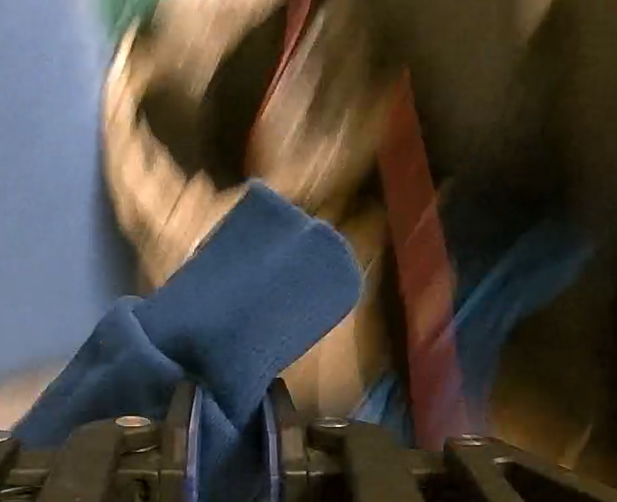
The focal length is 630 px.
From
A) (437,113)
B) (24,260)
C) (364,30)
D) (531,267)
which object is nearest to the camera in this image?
(531,267)

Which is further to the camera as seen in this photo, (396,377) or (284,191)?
(284,191)

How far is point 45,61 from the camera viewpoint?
365 millimetres

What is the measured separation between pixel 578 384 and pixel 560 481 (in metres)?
0.196

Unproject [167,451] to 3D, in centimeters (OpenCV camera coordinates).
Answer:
(-2.2, 3.2, 9.8)

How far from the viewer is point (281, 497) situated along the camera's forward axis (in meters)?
0.095

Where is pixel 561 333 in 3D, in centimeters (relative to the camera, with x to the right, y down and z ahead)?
(10.9, 3.5, 26.1)

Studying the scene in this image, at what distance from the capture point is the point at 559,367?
0.862 ft

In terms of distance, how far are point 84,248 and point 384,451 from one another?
1.120ft

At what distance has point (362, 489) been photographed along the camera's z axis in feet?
0.259

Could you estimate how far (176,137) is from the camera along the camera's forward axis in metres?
0.392

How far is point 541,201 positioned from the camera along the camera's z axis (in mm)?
280

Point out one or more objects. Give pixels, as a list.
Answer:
- sleeve cuff (263, 294)

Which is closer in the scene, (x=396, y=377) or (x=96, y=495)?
(x=96, y=495)

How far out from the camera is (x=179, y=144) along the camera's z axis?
390mm

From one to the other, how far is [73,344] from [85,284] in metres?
0.043

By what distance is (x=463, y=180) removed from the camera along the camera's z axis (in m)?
0.296

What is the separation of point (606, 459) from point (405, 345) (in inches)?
4.09
